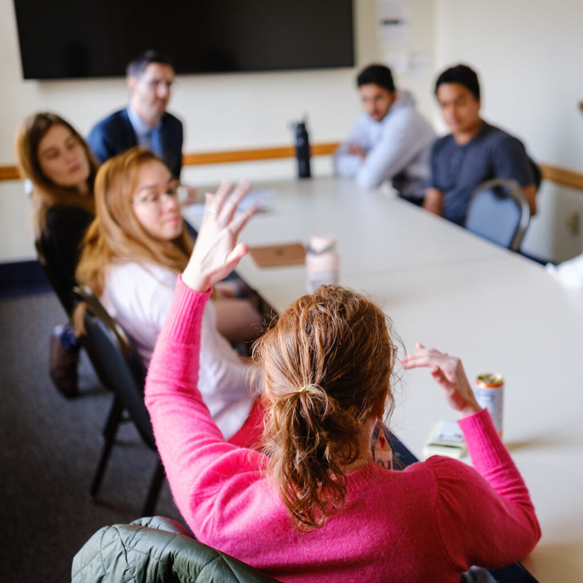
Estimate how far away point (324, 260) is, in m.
1.914
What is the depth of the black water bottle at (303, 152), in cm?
392.8
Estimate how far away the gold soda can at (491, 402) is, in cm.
118.9
